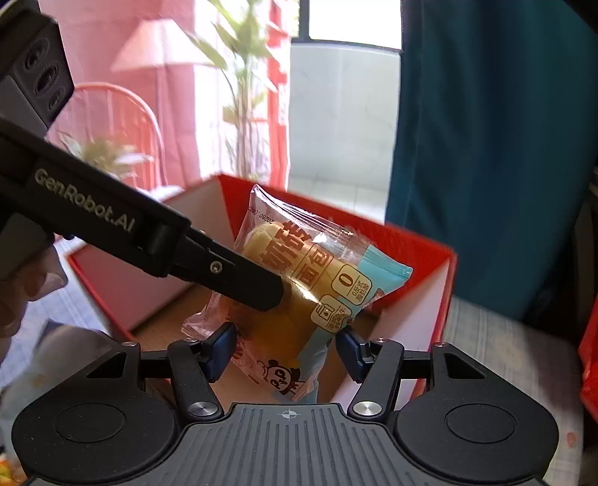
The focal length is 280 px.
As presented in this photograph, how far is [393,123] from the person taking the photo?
1631 millimetres

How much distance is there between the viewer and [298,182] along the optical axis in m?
2.025

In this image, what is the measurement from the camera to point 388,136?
1690 mm

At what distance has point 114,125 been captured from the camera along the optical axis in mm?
476

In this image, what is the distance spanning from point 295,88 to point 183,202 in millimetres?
1783

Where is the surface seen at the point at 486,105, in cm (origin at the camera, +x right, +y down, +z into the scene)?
(23.0, -17.8, 22.0)

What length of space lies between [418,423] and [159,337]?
305 mm

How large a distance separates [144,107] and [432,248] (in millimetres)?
638

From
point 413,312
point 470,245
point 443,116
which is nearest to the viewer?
point 413,312

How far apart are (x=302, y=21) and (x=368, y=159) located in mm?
1173

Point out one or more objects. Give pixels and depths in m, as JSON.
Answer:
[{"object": "box", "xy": [411, 254], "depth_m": 0.243}]

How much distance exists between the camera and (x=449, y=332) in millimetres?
307

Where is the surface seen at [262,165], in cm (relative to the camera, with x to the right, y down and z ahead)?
(-7.8, -32.9, 92.0)

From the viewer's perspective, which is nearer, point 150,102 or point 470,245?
point 470,245

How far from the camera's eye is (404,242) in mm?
242

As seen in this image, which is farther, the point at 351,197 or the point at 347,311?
the point at 351,197

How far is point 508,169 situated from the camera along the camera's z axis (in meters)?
0.236

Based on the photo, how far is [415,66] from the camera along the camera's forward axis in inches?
9.87
